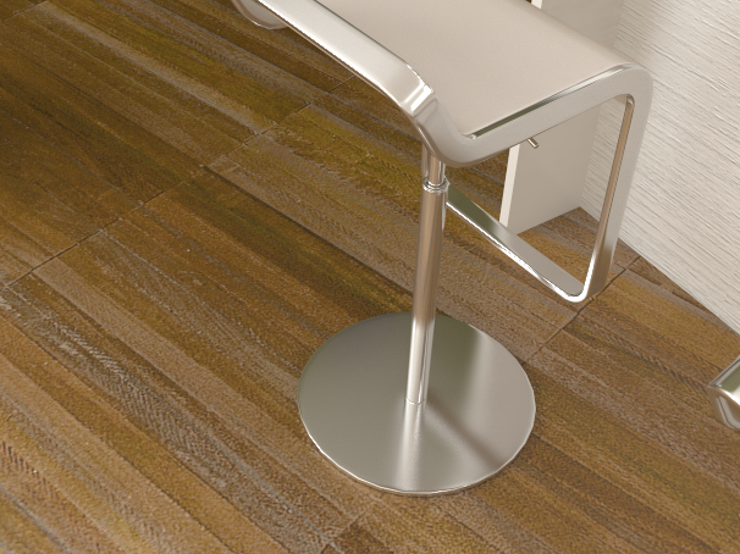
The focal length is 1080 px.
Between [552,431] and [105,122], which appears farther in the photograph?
[105,122]

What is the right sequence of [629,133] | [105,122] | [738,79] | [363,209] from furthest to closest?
[105,122] → [363,209] → [738,79] → [629,133]

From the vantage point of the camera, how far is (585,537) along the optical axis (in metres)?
1.73

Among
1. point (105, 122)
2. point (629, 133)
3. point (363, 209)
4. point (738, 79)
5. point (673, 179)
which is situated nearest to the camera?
point (629, 133)

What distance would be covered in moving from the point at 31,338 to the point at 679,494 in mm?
1190

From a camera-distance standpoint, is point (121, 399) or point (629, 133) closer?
point (629, 133)

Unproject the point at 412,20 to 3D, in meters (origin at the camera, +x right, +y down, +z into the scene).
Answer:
(0.06, -0.34, 1.44)

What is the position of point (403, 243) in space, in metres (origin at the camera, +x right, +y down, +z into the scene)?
(0.07, -0.07, 2.24)

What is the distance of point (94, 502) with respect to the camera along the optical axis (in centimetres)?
175

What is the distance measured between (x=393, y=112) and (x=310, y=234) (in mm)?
484

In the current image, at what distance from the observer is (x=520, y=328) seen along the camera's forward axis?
207 centimetres

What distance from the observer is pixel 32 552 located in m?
1.68

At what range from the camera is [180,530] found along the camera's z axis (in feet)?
5.63

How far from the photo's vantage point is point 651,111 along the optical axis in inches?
81.0

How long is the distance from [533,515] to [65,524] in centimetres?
75

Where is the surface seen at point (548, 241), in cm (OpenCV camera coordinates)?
(37, -7, 226)

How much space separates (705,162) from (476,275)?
48cm

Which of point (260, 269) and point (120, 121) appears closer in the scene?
point (260, 269)

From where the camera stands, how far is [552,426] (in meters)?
1.90

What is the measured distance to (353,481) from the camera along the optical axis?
1.80m

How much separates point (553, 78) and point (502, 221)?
0.90 meters

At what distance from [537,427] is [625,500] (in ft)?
0.65

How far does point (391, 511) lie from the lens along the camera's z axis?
1.76 metres
